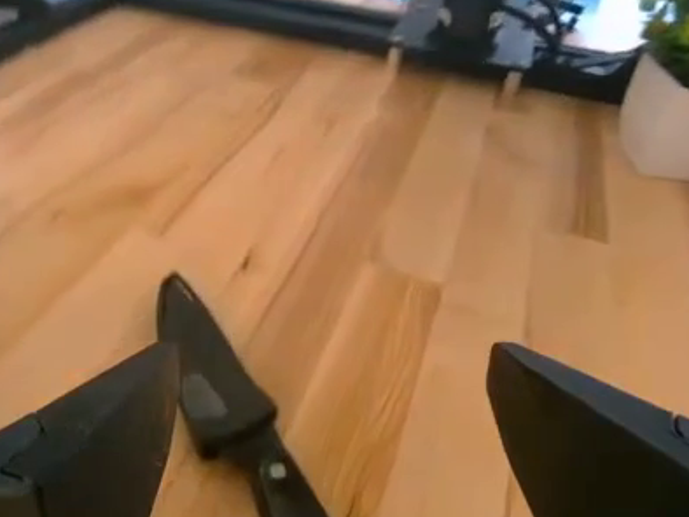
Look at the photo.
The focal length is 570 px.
**Question:** Which image half, right or left, should the arm drop a lid in so it shares a side with the black knife at (240, 425)?
**Answer:** Left

**Question:** To set a sponge in the same half of the image as the black knife at (240, 425), should the robot put it in the right or left half?
**Answer:** Left

